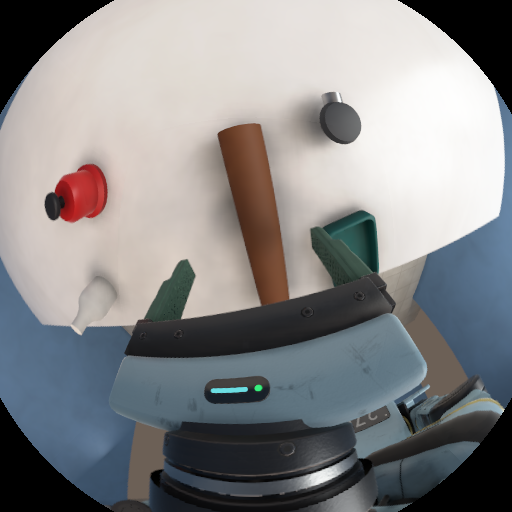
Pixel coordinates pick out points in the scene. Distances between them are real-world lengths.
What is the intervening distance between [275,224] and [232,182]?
0.06 m

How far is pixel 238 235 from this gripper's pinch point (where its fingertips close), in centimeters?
7.8

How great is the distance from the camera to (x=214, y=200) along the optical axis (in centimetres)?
20.0

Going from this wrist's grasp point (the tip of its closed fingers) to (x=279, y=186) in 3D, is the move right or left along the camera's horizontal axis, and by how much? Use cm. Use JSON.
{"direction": "right", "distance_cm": 3.4}

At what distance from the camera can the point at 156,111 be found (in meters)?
0.14

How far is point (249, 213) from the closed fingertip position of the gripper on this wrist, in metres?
0.04

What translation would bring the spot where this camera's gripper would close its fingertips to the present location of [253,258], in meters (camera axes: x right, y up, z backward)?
(0.003, -0.005, -0.046)

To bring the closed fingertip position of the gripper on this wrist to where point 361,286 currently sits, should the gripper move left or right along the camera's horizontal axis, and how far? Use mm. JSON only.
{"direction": "right", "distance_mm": 47}

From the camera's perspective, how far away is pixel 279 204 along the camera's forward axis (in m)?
0.21

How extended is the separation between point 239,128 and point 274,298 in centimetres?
19.7

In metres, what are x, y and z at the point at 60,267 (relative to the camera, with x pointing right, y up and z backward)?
(-0.458, -0.027, -0.227)

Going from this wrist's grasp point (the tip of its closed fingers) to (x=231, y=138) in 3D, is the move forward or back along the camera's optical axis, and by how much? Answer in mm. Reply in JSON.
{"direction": "back", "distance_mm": 22}

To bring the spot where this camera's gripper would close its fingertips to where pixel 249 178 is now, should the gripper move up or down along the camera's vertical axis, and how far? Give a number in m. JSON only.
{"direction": "up", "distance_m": 0.068}

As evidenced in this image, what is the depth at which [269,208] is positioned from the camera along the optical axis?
16.9 centimetres

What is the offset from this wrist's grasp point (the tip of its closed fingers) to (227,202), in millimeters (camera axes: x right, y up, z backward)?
(-28, 61, -50)

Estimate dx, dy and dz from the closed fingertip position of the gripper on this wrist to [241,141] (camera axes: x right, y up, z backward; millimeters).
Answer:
(-7, 98, 21)

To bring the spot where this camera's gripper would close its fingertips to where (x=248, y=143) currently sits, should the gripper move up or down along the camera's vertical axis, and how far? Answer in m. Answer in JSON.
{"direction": "up", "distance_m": 0.097}

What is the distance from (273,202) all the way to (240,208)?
0.03 meters

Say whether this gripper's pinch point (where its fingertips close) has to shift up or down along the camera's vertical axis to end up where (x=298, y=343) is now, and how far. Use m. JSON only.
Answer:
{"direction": "down", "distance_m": 0.030}

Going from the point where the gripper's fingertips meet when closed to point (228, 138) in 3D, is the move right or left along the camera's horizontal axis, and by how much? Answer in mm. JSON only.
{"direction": "left", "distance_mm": 19}
